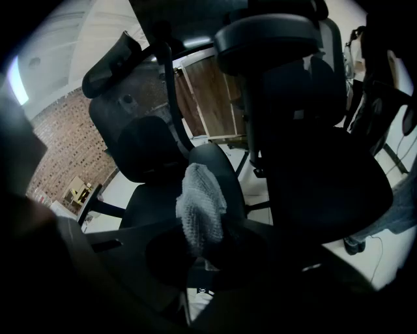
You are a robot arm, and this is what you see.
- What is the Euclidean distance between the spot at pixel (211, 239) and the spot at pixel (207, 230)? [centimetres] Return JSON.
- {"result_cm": 0.9}
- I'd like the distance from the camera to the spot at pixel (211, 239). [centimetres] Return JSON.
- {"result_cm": 7.4}
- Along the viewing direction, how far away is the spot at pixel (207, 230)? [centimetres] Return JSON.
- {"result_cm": 7.7}
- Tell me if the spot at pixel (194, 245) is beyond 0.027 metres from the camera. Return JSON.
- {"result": true}
